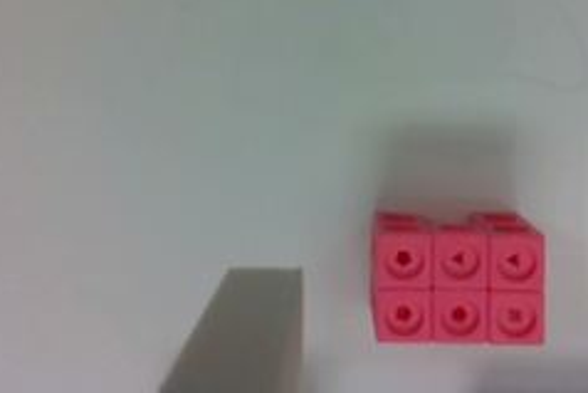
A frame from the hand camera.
Confirm or deny: the pink block at pixel (x=515, y=310) is wider than 3 cm.

no

